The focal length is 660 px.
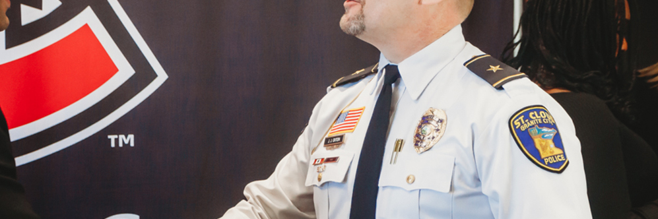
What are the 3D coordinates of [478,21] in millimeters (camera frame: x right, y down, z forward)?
(522, -307, 2246)

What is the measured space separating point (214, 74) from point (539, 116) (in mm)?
1251

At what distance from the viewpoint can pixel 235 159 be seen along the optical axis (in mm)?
2163

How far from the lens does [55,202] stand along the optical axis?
6.86 ft

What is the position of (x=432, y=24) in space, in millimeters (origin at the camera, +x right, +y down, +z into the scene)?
(213, -173, 1324)

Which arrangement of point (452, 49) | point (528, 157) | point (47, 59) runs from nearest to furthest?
1. point (528, 157)
2. point (452, 49)
3. point (47, 59)

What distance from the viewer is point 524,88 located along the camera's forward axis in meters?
1.18

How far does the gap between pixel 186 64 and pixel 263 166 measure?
16.0 inches

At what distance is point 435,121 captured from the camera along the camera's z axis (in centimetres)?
123

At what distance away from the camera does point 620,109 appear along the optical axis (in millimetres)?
1576

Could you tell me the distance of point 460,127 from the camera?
1183mm

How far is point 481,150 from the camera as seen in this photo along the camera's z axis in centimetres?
114

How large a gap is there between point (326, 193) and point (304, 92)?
2.78ft

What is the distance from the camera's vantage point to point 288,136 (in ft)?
7.15

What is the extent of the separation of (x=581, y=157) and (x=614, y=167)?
0.55 feet

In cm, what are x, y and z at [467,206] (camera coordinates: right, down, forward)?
(25, 17, 115)

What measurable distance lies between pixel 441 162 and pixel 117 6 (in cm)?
129

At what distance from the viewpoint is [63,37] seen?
2047 mm

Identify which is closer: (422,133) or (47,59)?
(422,133)

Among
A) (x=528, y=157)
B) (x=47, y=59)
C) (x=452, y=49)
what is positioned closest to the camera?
(x=528, y=157)

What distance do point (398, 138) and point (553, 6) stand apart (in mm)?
592

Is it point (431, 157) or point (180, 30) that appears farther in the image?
point (180, 30)

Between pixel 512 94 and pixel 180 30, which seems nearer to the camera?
pixel 512 94
